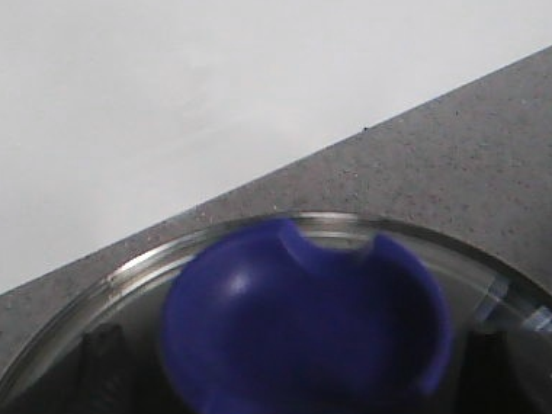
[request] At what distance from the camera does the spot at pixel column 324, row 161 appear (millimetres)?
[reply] The spot at pixel column 324, row 161 sits about 529 millimetres away.
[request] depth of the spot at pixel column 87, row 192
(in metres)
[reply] The spot at pixel column 87, row 192 sits about 0.435 metres away.
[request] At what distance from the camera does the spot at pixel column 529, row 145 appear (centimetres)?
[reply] Approximately 53.4 centimetres.
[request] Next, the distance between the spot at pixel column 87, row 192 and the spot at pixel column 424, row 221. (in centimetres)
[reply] ~21.6 centimetres
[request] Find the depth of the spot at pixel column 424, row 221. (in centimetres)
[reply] The depth is 47.4 centimetres.
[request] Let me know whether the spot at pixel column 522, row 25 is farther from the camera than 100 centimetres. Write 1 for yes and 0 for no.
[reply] 0
